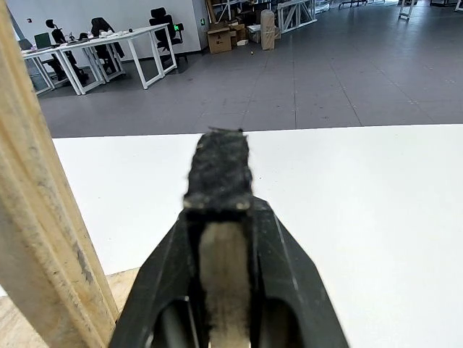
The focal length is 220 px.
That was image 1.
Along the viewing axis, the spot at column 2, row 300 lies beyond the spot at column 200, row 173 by 108 mm.
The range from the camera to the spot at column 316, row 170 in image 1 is 274 mm.
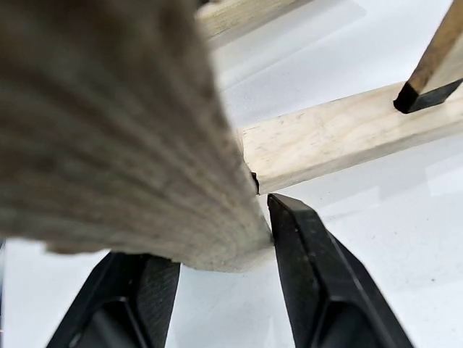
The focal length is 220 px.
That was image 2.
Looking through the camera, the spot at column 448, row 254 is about 114 mm away.
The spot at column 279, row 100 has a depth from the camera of 177 mm.
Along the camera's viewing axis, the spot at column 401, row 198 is 127 mm out.
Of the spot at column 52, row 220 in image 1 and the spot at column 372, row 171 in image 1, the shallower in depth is the spot at column 52, row 220 in image 1.
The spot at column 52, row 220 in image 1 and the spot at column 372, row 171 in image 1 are 294 mm apart.
